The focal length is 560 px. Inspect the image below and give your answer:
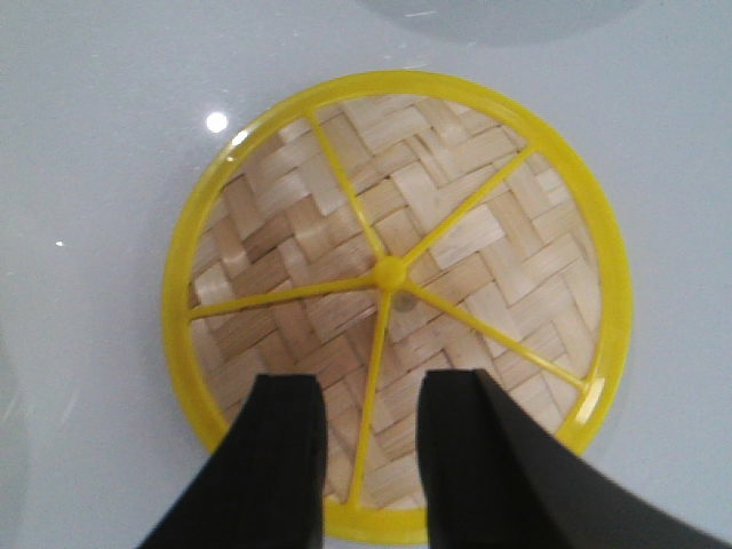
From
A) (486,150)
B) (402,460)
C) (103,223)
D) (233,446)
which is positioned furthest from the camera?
(103,223)

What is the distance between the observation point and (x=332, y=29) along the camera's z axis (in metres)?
0.312

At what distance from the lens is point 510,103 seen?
27.8 centimetres

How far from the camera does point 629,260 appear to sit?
279 millimetres

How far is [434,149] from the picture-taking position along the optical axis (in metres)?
0.262

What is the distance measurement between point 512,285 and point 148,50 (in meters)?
0.234

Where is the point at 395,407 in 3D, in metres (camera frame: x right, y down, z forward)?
(0.014, 0.061, 0.237)

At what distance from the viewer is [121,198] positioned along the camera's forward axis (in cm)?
29.5

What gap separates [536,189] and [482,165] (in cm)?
2.8

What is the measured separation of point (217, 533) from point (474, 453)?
0.040 meters

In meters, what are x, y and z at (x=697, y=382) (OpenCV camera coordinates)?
(0.157, 0.057, 0.266)

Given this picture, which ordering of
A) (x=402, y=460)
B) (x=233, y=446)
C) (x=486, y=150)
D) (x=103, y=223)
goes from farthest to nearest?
1. (x=103, y=223)
2. (x=486, y=150)
3. (x=402, y=460)
4. (x=233, y=446)

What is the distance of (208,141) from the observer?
0.300 meters

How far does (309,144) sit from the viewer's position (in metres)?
0.269

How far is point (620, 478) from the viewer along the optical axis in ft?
0.848

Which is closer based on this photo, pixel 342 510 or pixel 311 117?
pixel 342 510

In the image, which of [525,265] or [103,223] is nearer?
[525,265]

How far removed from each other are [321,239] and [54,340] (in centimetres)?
14.6

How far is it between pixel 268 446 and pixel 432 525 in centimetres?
2.8

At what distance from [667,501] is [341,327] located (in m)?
0.167

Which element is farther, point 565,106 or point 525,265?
point 565,106

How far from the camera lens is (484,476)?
84 mm

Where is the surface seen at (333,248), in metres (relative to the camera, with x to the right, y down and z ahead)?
(-0.013, -0.006, 0.247)
